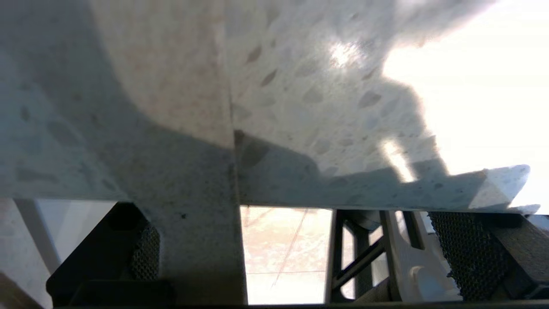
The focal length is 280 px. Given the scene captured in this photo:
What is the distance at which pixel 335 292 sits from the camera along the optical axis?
1.504ft

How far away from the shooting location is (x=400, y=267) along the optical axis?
349 millimetres

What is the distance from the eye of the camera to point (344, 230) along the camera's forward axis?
1.965ft

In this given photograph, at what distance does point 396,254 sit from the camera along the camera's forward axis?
36.8 cm

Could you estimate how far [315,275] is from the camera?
1.698m

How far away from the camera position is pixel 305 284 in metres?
1.696

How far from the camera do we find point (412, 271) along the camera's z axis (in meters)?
0.354

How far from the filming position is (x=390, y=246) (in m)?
0.383
